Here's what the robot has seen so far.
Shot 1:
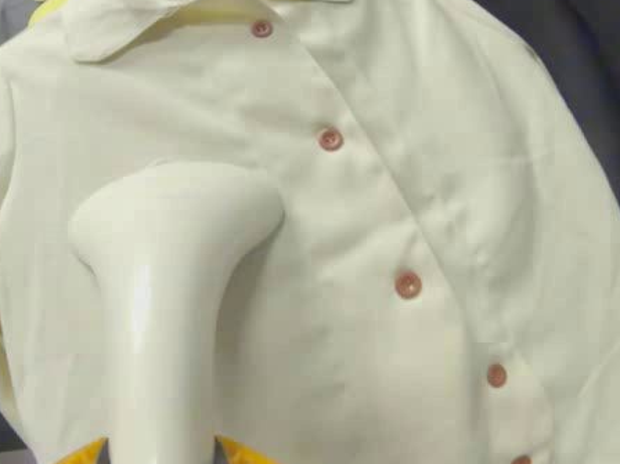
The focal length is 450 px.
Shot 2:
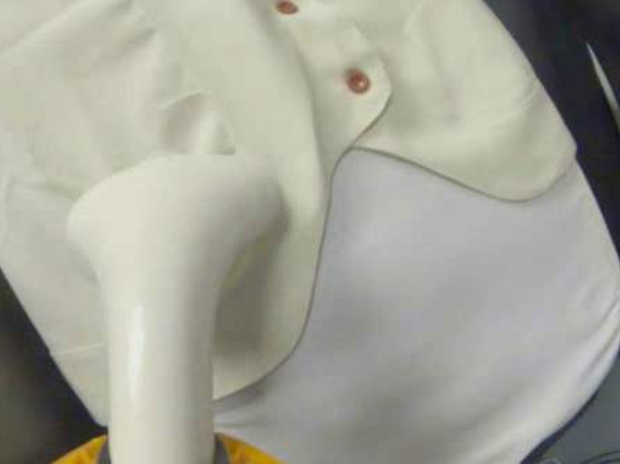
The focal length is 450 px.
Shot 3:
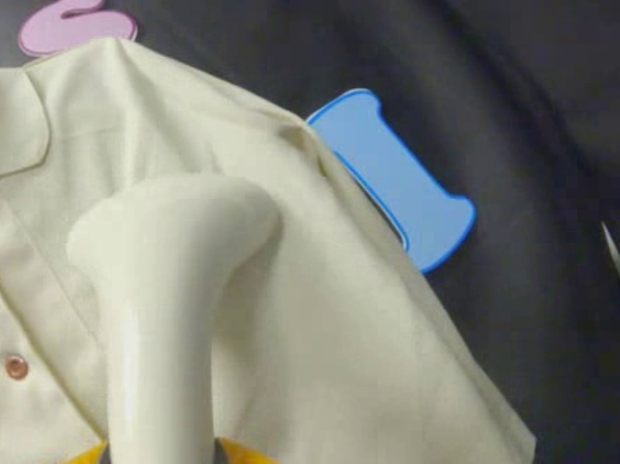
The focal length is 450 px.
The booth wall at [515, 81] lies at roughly 27 inches from the camera.
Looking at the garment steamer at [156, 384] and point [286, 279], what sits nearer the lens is the garment steamer at [156, 384].
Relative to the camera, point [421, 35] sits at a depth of 28 inches.
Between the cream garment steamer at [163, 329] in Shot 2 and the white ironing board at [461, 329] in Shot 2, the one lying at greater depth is the white ironing board.
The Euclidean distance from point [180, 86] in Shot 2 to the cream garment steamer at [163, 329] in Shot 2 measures 7 inches.
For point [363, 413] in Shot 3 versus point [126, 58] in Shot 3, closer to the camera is point [363, 413] in Shot 3.
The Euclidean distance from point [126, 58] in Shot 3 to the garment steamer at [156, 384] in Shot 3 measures 11 inches.
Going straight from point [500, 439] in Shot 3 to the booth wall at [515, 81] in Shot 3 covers 28 inches.
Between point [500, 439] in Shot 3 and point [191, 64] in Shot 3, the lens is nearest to point [500, 439] in Shot 3.
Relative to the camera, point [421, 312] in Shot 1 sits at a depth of 9 inches.
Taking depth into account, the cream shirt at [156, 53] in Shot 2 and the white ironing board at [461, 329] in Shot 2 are 11 inches apart.
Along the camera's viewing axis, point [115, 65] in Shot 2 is 10 inches out.
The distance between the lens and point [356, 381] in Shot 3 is 8 inches.
